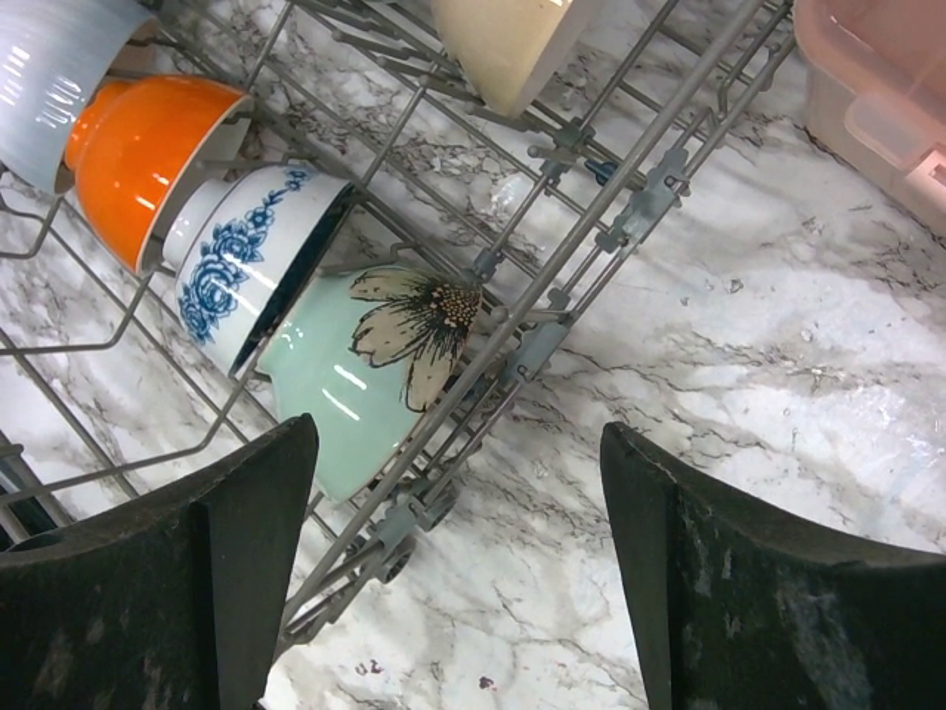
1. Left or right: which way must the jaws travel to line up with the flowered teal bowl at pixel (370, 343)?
My answer: left.
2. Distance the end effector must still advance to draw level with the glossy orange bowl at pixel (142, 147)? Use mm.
I'd say 173 mm.
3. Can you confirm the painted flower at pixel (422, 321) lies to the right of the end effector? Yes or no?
No.
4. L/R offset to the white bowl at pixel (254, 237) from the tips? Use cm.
Approximately 8.9 cm to the left.
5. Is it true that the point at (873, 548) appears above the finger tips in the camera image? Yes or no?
No.
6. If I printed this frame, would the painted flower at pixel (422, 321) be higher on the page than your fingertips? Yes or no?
Yes.
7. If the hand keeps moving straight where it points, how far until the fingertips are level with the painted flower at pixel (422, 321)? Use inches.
Something like 3.1 in.
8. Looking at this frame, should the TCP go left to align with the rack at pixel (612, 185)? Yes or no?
No.
